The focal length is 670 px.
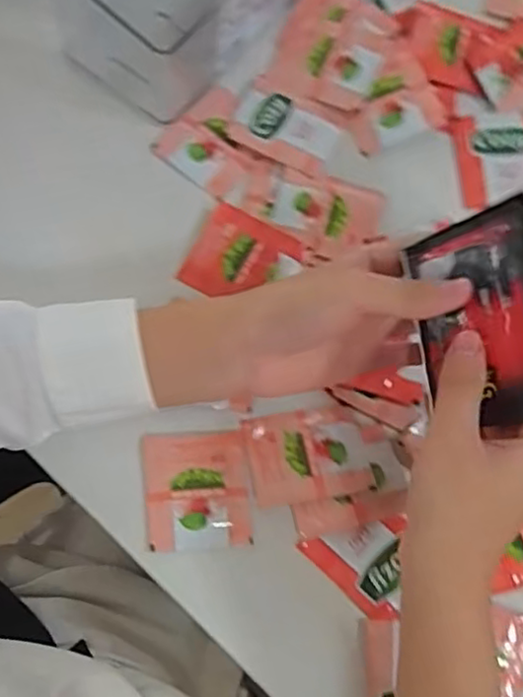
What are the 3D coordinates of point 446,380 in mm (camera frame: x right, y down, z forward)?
(88, 20, 339)

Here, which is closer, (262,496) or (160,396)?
(160,396)

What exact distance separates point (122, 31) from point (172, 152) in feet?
0.30

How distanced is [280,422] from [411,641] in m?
0.17

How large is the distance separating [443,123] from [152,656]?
443 millimetres

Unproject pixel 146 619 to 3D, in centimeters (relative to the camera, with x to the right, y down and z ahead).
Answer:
(-8.5, 20.0, 45.4)

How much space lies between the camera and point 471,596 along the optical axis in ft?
1.00

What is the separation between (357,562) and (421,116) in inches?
13.22

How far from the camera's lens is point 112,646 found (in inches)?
17.27

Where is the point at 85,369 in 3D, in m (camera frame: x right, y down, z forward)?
(-0.100, 0.014, 0.373)

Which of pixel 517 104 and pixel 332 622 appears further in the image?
pixel 517 104

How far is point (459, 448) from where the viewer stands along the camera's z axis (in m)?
0.32

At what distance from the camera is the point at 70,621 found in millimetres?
460

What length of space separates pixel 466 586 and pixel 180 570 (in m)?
0.17

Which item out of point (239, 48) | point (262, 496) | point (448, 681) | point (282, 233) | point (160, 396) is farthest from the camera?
point (239, 48)

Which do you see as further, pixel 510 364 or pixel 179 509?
pixel 179 509

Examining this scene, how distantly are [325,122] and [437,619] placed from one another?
0.37m

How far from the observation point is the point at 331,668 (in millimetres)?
383

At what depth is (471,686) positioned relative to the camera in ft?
0.98

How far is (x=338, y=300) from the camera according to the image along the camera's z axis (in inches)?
13.97

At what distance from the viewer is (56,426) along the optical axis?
38.7 cm

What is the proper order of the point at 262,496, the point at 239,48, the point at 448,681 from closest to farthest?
the point at 448,681
the point at 262,496
the point at 239,48

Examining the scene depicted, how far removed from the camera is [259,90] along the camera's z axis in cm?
55.2
